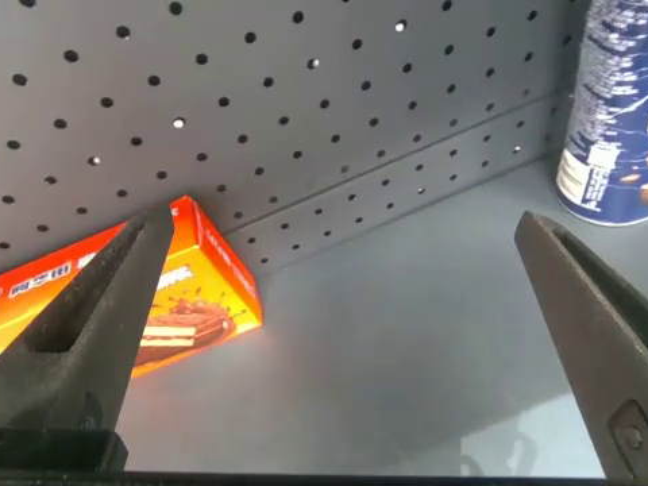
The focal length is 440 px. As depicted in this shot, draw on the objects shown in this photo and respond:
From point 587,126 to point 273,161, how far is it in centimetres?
17.8

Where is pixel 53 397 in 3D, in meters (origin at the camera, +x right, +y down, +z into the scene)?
(-0.043, 0.025, 0.069)

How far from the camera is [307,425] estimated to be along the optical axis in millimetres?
257

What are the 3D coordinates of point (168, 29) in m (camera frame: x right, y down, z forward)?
(-0.069, -0.095, 0.194)

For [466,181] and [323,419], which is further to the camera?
[466,181]

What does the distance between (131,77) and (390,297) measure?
0.200m

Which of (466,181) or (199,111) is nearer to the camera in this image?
(199,111)

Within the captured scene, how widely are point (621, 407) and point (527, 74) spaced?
0.247 m

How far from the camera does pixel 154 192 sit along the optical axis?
0.252 m

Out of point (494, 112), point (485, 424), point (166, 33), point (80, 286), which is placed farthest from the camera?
point (494, 112)

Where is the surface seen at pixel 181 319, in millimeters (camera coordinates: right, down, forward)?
(-87, 47, 270)

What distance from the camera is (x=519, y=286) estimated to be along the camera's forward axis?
28.3 cm

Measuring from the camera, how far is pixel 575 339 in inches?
3.93

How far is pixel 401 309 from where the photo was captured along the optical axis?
0.291 m

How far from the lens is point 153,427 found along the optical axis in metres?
0.277

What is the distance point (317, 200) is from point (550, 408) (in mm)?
180

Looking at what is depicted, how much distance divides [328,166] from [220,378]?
0.155 meters

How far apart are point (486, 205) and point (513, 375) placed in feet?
0.423

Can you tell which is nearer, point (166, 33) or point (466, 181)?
point (166, 33)

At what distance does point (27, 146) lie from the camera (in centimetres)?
21.1

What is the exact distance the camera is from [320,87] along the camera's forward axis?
239mm

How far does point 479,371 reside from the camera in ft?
0.838

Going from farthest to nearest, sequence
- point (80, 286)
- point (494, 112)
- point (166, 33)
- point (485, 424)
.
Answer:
1. point (494, 112)
2. point (485, 424)
3. point (166, 33)
4. point (80, 286)
